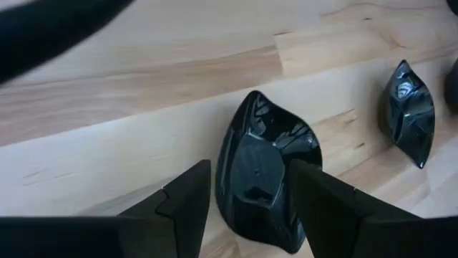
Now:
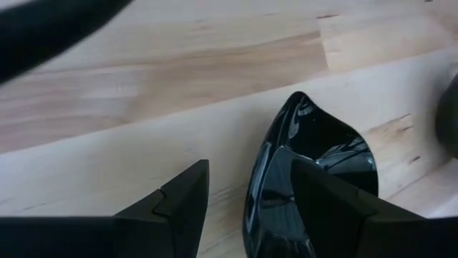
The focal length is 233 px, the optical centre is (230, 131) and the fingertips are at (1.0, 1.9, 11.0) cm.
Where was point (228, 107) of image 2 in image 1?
[204, 103]
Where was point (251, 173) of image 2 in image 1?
[220, 151]
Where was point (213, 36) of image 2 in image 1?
[192, 51]
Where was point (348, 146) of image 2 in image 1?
[293, 131]
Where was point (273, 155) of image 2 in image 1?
[241, 139]
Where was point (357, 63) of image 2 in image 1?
[308, 69]
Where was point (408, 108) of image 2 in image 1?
[352, 104]
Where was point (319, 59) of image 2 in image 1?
[276, 66]
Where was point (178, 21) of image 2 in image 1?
[165, 40]
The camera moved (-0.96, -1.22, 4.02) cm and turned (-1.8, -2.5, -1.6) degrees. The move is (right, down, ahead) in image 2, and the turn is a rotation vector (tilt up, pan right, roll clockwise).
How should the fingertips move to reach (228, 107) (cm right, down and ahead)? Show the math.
In image 1: (204, 103)
Lens distortion: small
Without the rotation = (204, 103) rotated by (1.8, 2.5, 1.6) degrees = (215, 95)
Parallax in x = 215 − 228 = -13 px
Pixels from centre = 215 − 230 = -15 px
Depth = (focal length × move right − pixels from centre × move ahead) ÷ parallax = (233 × (-0.96) − (-15) × 4.02) ÷ (-13) = (-223.68 − (-60.3)) ÷ (-13) = -163.38 ÷ (-13) = 12.6 cm
Right of the camera = (x − centre x) × depth ÷ focal length = (228 − 230) × 12.6 ÷ 233 = -0.1 cm
Down from the camera = (y − centre y) × depth ÷ focal length = (107 − 131) × 12.6 ÷ 233 = -1.3 cm
From the fingertips = (right, down, depth) − fingertips = (-0.1, -1.3, 12.6) − (1.0, 1.9, 11.0) = (-1.1, -3.2, 1.6) cm
Between the fingers? no
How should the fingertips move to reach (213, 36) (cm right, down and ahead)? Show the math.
In image 1: (192, 51)
Lens distortion: small
Without the rotation = (192, 51) rotated by (1.8, 2.5, 1.6) degrees = (204, 42)
Parallax in x = 204 − 213 = -9 px, too small to triangulate
Estimated depth ≈ 12.3 cm
Right of the camera = (x − centre x) × depth ÷ focal length = (213 − 230) × 12.3 ÷ 233 = -0.9 cm
Down from the camera = (y − centre y) × depth ÷ focal length = (36 − 131) × 12.3 ÷ 233 = -5.0 cm
From the fingertips = (right, down, depth) − fingertips = (-0.9, -5.0, 12.3) − (1.0, 1.9, 11.0) = (-1.9, -6.9, 1.3) cm
Between the fingers? no
